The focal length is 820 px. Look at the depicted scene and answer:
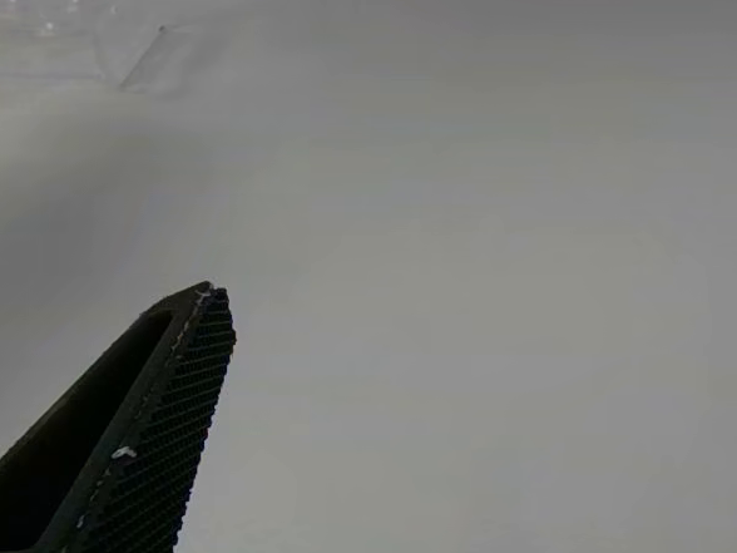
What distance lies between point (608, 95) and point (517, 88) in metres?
0.055

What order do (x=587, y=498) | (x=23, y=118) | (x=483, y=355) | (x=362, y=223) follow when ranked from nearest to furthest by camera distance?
(x=587, y=498) < (x=483, y=355) < (x=362, y=223) < (x=23, y=118)

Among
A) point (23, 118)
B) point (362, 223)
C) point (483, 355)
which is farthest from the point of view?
point (23, 118)

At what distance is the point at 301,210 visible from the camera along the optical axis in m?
0.410

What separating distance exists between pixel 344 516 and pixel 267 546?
26mm

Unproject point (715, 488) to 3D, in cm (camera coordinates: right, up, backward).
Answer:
(11.9, -7.2, -26.3)

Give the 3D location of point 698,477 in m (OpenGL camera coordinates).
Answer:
(0.115, -0.069, -0.267)

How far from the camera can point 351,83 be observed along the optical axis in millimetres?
511

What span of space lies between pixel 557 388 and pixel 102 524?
24.4cm

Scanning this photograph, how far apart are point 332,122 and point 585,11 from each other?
0.732ft

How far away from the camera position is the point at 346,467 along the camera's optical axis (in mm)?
286

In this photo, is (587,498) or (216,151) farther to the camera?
(216,151)

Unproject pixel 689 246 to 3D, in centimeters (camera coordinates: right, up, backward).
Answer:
(14.9, 1.4, -36.3)

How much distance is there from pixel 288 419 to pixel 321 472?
0.095 feet

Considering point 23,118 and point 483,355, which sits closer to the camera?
point 483,355

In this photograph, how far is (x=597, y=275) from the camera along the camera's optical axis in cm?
35.3

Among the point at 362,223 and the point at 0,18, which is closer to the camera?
the point at 362,223

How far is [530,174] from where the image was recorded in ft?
1.378

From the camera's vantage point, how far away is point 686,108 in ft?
1.518

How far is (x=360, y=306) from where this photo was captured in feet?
1.150

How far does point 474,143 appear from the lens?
446mm

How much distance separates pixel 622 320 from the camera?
330 mm
